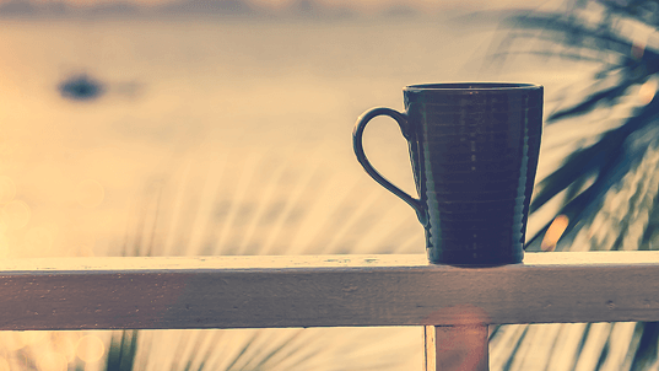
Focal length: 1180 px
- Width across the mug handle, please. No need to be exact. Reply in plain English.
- About 4 cm, judging by the image.
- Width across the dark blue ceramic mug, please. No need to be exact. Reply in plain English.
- About 10 cm, judging by the image.
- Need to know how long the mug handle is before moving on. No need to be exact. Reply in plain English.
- 8 cm, roughly.
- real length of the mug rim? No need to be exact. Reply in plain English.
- close to 9 cm
